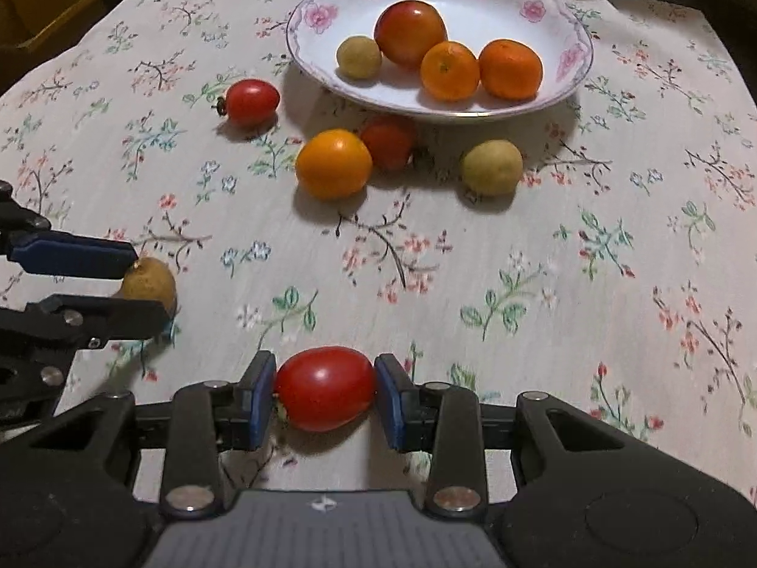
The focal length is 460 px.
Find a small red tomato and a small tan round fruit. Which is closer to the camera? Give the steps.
Small red tomato: at (323, 386), depth: about 12.7 cm
Small tan round fruit: at (492, 166), depth: about 18.5 cm
Comparison: 12.7 < 18.5
Closer: small red tomato
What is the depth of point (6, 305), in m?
0.200
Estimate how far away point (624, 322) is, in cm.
15.8
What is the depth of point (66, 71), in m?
0.314
